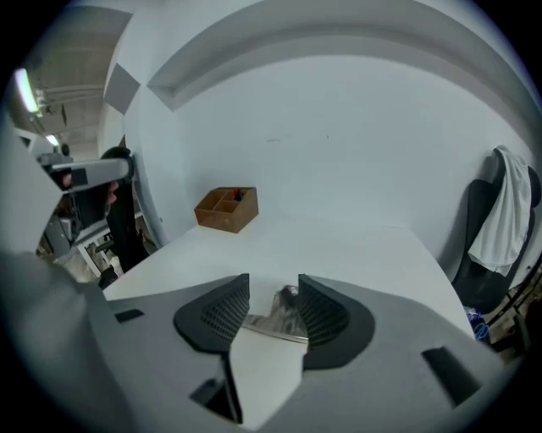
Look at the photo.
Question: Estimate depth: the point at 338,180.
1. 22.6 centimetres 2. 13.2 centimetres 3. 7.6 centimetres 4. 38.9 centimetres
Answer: 4

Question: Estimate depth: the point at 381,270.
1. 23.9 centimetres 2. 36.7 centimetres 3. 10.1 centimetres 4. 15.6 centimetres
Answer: 1

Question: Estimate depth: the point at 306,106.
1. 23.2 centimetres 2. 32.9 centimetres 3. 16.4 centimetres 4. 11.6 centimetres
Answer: 2

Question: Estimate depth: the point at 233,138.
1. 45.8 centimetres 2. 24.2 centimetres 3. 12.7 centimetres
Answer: 1

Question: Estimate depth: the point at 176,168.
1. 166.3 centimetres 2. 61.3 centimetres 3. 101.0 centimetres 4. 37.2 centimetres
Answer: 2

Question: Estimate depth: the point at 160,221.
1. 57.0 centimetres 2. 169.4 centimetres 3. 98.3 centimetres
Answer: 1

